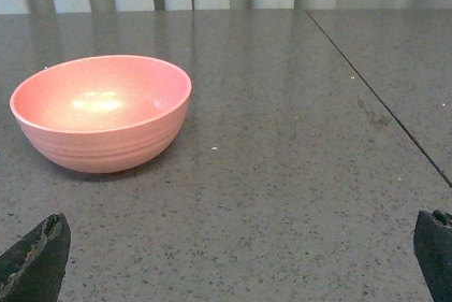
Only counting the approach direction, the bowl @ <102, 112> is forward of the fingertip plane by 26.1 centimeters.
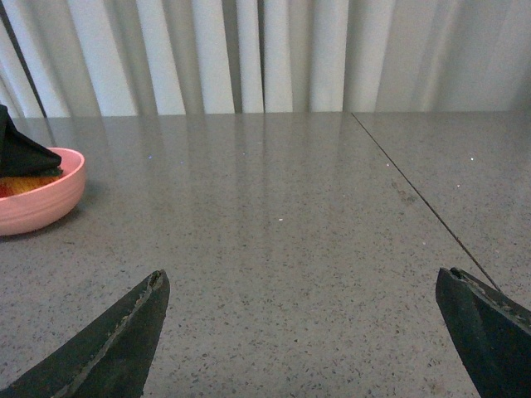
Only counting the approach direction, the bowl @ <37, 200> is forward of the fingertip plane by 17.8 centimeters.
